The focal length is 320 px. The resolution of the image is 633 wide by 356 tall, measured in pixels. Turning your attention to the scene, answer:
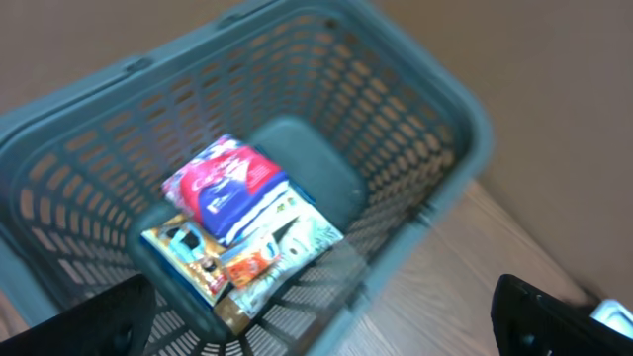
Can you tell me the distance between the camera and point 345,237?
0.48 m

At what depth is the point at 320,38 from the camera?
43.2cm

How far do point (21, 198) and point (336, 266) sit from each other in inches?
11.84

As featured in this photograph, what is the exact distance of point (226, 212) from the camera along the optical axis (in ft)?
1.37

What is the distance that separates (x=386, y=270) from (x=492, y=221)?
485mm

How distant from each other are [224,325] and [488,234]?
20.56 inches

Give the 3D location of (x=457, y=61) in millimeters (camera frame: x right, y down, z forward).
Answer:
(258, -217, 590)

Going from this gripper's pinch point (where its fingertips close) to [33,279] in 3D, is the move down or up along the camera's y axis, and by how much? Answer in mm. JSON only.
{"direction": "down", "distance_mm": 35}

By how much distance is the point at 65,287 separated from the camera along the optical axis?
23.7cm

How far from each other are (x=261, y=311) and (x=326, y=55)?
381mm

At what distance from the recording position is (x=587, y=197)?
547 mm

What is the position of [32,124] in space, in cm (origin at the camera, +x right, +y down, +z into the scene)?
(-22.7, -4.4, 25.3)

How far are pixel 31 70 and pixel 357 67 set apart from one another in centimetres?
53.7

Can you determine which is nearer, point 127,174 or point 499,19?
point 127,174

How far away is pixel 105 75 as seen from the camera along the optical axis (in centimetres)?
27.3

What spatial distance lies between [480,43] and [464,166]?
0.33m

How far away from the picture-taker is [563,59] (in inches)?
18.29

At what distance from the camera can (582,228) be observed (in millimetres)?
584

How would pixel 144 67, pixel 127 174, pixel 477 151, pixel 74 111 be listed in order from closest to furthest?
pixel 74 111 < pixel 144 67 < pixel 477 151 < pixel 127 174

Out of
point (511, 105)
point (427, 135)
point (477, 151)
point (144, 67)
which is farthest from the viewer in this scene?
point (511, 105)

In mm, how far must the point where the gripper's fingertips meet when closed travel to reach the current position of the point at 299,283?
384

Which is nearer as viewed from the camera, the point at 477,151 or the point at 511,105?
the point at 477,151

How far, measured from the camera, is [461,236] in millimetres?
627

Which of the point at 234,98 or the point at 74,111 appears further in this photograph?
the point at 234,98

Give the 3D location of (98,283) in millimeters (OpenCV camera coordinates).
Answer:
(-198, 94, 287)

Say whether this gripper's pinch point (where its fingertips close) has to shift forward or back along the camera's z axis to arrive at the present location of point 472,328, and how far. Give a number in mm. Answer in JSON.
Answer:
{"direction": "back", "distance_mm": 22}

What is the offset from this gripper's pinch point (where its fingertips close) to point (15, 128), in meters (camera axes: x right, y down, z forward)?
(-0.232, -0.073, 0.150)
